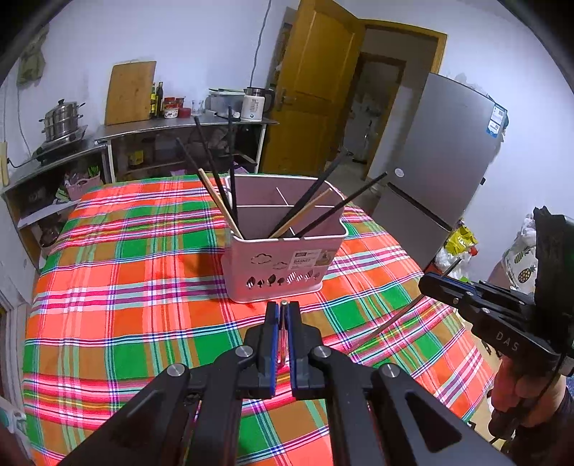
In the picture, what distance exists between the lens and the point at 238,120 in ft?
3.952

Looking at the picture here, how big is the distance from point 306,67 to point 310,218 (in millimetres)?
1672

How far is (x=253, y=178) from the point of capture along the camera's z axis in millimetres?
276

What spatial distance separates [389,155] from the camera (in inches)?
103.51

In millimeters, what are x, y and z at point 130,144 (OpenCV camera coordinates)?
(-1013, -703, 1067)

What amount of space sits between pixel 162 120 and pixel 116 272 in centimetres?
126.1

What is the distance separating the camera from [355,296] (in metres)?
0.339

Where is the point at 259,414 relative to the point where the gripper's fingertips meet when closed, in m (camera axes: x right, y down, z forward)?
(-0.026, 0.140, 0.056)

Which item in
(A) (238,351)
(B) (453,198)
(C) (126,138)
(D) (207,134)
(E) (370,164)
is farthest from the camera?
(E) (370,164)

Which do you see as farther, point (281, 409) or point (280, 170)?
point (280, 170)

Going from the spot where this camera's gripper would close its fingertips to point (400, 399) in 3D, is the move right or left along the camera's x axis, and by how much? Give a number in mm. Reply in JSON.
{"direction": "right", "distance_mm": 37}

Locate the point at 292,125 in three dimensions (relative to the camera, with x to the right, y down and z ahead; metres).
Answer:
(0.066, -1.010, 1.583)

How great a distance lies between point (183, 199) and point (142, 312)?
28.4 cm

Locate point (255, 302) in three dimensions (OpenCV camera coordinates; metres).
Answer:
(-0.039, 0.072, 0.300)

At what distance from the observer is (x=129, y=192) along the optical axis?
1.425 feet

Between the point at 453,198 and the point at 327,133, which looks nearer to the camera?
the point at 453,198

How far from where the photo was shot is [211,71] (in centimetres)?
116.0

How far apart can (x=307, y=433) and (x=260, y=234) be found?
247mm

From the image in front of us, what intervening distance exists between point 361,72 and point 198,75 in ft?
9.266

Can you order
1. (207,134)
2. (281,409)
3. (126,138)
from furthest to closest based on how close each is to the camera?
(207,134), (126,138), (281,409)

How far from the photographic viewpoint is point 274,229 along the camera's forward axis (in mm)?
279

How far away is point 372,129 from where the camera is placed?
3.372 meters

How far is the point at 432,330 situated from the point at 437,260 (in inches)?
43.45

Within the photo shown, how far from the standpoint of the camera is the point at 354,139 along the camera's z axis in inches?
135.06

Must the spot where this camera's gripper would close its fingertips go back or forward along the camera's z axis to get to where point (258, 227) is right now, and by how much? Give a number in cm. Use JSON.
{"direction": "forward", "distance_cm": 13.9}

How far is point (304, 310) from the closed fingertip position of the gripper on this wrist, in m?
0.182

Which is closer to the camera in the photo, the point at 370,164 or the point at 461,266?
the point at 461,266
